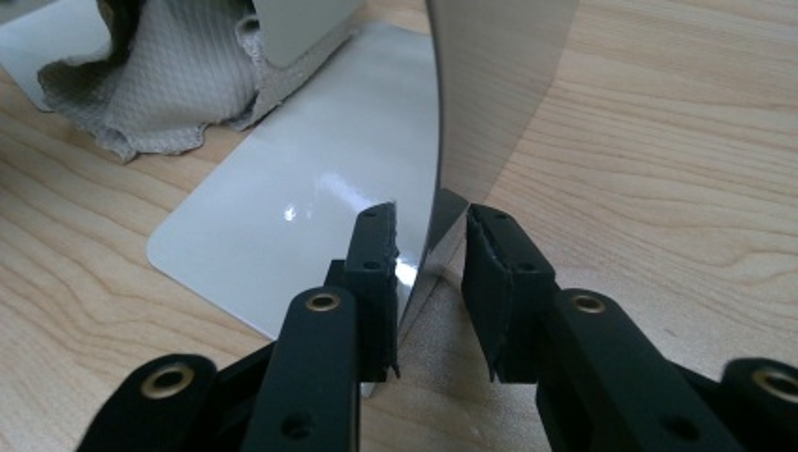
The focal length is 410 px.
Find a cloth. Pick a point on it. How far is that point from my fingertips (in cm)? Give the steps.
Where the fingertips would meet: at (430, 257), depth ≈ 11.2 cm
Cloth: at (181, 78), depth ≈ 14.3 cm
Ahead = object depth − fingertip depth = 14.3 − 11.2 = 3.1 cm
Right of the fingertips ≈ -8.5 cm
Down from the fingertips ≈ -6.1 cm
Straight-line distance = √(ahead² + right² + down²) = √(3.1² + (-8.5)² + (-6.1)²) = 10.9 cm
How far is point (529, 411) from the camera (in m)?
0.097
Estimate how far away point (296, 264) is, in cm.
12.0
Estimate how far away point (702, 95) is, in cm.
15.2
